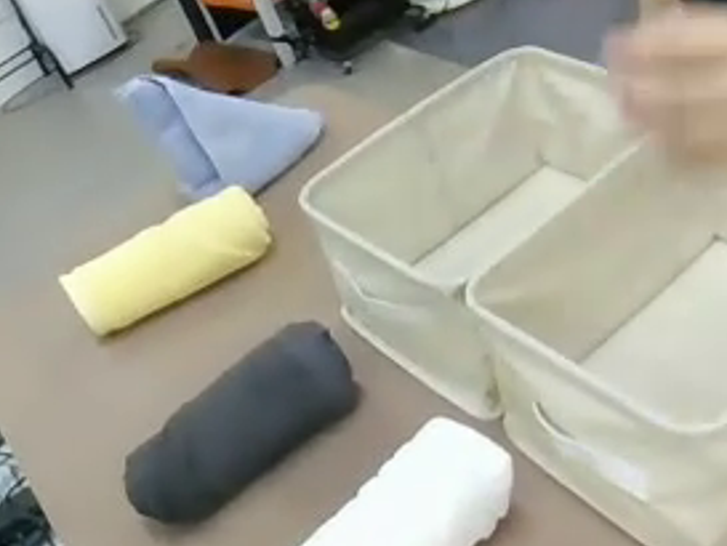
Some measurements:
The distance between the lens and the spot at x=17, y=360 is forty inches.
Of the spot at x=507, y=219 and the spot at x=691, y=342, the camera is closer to the spot at x=691, y=342.
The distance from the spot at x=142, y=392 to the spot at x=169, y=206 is thirteen inches.
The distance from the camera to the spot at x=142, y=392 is thirty-six inches.
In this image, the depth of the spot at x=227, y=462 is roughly twenty-nine inches.
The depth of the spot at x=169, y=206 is forty-seven inches.
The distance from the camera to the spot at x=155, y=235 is thirty-eight inches.
